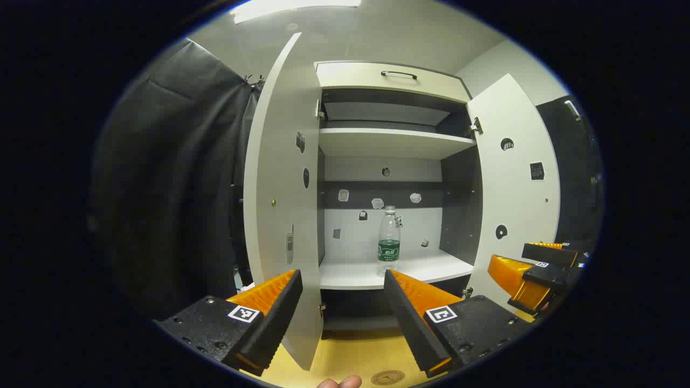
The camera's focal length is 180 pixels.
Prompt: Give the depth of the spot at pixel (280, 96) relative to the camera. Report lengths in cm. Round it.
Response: 16cm

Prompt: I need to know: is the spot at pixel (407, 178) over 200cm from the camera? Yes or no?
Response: no

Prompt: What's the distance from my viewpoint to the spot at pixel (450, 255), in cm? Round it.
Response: 55cm

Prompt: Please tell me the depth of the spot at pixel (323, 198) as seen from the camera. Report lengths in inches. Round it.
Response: 24in

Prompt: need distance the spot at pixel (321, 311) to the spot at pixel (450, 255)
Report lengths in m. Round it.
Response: 0.52m

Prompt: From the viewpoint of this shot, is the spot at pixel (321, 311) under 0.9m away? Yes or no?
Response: yes

